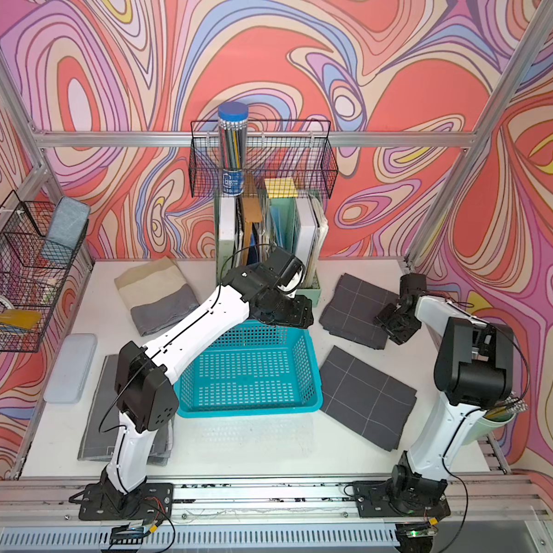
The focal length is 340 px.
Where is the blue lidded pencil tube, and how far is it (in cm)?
(232, 114), 73.3 cm
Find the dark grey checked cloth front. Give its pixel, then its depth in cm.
(373, 405), 88.4 cm
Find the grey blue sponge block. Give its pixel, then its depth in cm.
(69, 219), 82.2 cm
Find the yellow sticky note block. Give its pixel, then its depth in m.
(275, 187), 0.931 m
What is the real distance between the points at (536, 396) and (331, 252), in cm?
70.1
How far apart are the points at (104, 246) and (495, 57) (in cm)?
122.1
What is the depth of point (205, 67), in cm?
80.8
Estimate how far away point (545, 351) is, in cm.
72.7
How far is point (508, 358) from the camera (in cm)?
53.6
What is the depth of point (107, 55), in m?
0.78
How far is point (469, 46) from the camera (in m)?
0.77
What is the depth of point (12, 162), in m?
0.85
